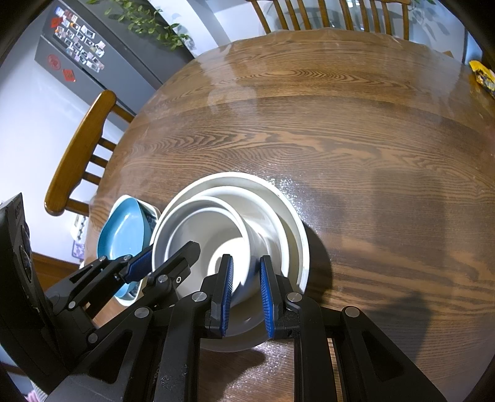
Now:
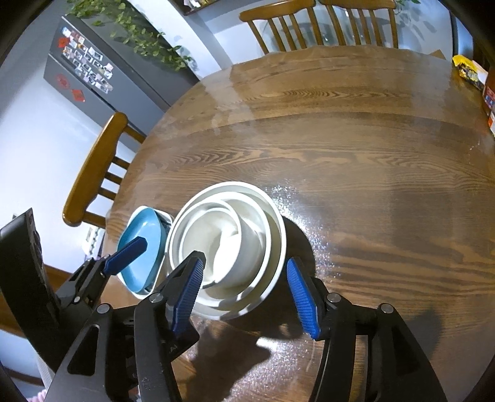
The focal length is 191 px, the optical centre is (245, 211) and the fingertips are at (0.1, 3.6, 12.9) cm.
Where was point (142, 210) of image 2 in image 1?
[125, 200]
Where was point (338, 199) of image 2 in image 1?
[362, 200]
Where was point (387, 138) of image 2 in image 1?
[412, 134]
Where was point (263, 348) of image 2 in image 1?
[258, 351]
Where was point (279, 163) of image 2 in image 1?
[289, 150]
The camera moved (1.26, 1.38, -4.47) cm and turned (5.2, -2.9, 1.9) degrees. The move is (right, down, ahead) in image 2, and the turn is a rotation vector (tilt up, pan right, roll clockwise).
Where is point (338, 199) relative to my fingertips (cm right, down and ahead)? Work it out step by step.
Same point in image 1: (362, 200)
Lens distortion: too large to triangulate
Depth by eye ≈ 19.5 cm
Right of the camera ≈ 10.4 cm
Down from the camera ≈ -1.4 cm
From the fingertips = (right, down, depth) − fingertips = (10.4, -1.4, 19.5) − (0.1, 3.6, 12.9) = (10.3, -5.0, 6.6) cm
Would the fingertips close on that exact spot? no
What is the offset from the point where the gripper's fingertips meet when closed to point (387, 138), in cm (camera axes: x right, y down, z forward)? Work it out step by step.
Same point in image 1: (412, 134)
Lens distortion: too large to triangulate
Depth by eye ≈ 18.9 cm
Right of the camera ≈ 18.9 cm
Down from the camera ≈ -9.9 cm
From the fingertips = (right, down, depth) − fingertips = (18.9, -9.9, 18.9) − (0.1, 3.6, 12.9) = (18.8, -13.5, 6.0) cm
Would the fingertips close on that exact spot? no
